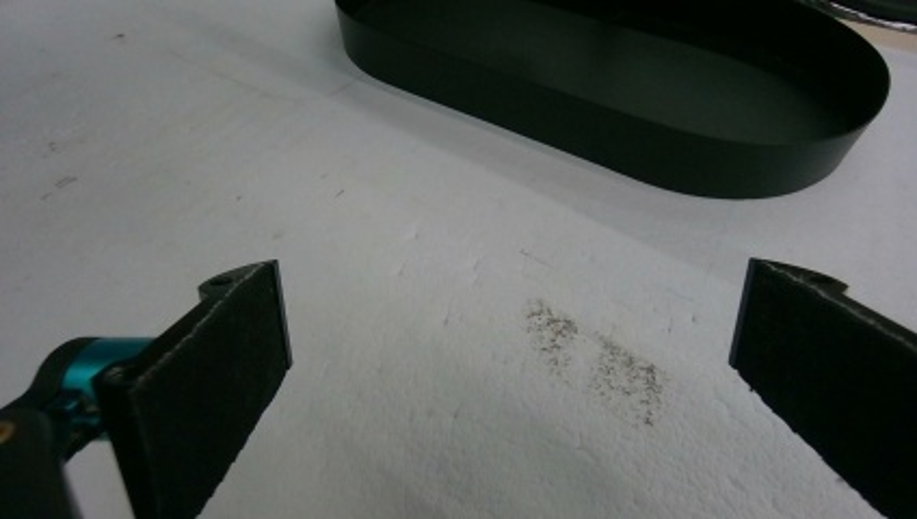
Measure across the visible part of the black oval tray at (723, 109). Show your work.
Physical span ≈ 20.8 cm
Opposite edges: (435, 99), (883, 99)
Span in pixels = 883 - 435 = 448 px
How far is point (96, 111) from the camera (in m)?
0.250
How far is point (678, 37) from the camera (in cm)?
29.0
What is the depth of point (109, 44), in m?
0.297
